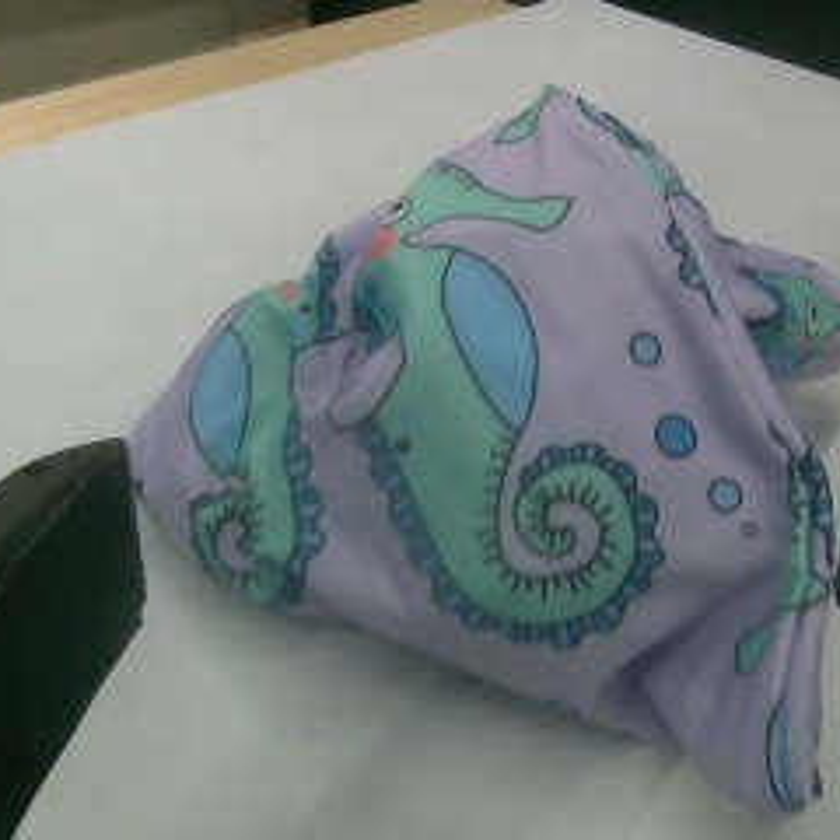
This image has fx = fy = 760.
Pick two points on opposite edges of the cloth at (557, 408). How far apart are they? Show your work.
Actual size ≈ 11.5 cm
Edge pixels: (453, 662), (663, 154)
Size in the image = √((663 - 453)² + (662 - 154)²) = 550 px
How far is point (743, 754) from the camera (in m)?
0.133
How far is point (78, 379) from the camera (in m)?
0.233
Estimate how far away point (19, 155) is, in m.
0.333
